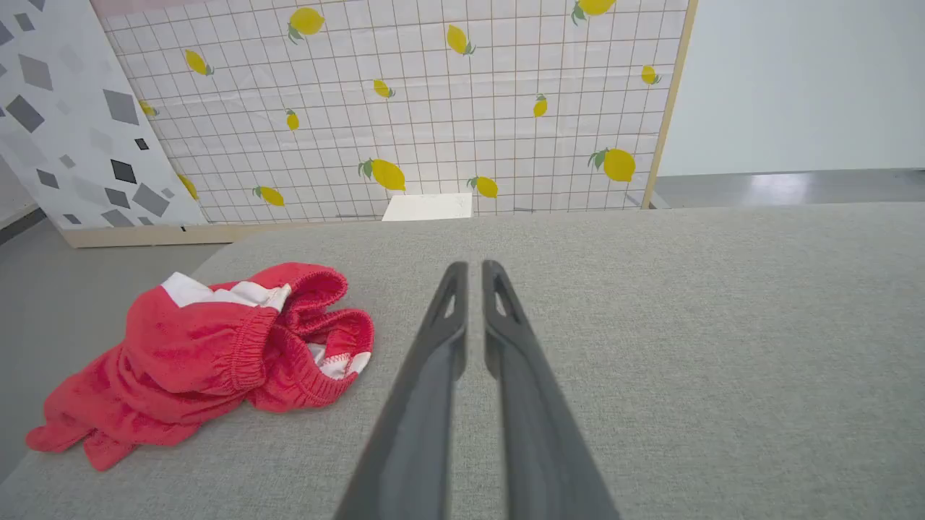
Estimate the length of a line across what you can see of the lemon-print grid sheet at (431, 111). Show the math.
Real size ≈ 124.1 cm
Endpoints: (146, 111), (663, 111)
Size in pixels = 663 − 146 = 517 px
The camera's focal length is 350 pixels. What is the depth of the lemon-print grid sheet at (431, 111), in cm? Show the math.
Distance = focal length × real size / size in pixels = 350 × 124.1 / 517 = 84.0 cm
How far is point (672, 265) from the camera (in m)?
0.33
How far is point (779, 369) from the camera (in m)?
0.23
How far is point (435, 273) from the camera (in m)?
0.34
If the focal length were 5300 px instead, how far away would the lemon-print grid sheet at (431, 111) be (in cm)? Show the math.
Distance = focal length × real size / size in pixels = 5300 × 124.1 / 517 = 1272.2 cm
